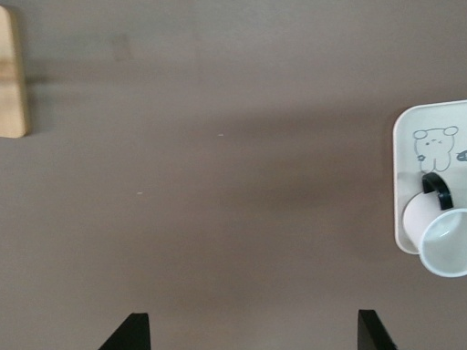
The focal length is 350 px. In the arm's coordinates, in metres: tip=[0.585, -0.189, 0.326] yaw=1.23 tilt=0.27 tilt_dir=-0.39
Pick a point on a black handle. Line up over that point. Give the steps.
Black handle: at (432, 181)
Where the gripper would land: (273, 144)
Error right in the image: about 0.200 m
Error up in the image: about -0.038 m
Image right, in the arm's axes = (cos(yaw), sin(yaw)) = (cos(1.23), sin(1.23)) = (0.334, 0.942)
Image up, in the arm's axes = (-sin(yaw), cos(yaw)) = (-0.942, 0.334)
Move = error right * image right + error up * image up = 0.200 * (0.334, 0.942) + (-0.038) * (-0.942, 0.334) = (0.103, 0.176) m
Goal = tip + move = (0.585, -0.189) + (0.103, 0.176) = (0.688, -0.013) m
Distance to move = sqrt(0.103^2 + 0.176^2) = 0.204 m
Lined up before the move (within 0.02 m)? 0.204 >= 0.02, so no
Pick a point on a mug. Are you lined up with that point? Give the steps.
Mug: at (454, 239)
Where the gripper would land: (273, 144)
Error right in the image: about 0.258 m
Error up in the image: about -0.139 m
Image right, in the arm's axes = (cos(yaw), sin(yaw)) = (cos(1.23), sin(1.23)) = (0.334, 0.942)
Image up, in the arm's axes = (-sin(yaw), cos(yaw)) = (-0.942, 0.334)
Move = error right * image right + error up * image up = 0.258 * (0.334, 0.942) + (-0.139) * (-0.942, 0.334) = (0.217, 0.197) m
Goal = tip + move = (0.585, -0.189) + (0.217, 0.197) = (0.802, 0.008) m
Distance to move = sqrt(0.217^2 + 0.197^2) = 0.293 m
Lined up (within 0.02 m)? 0.293 >= 0.02, so no
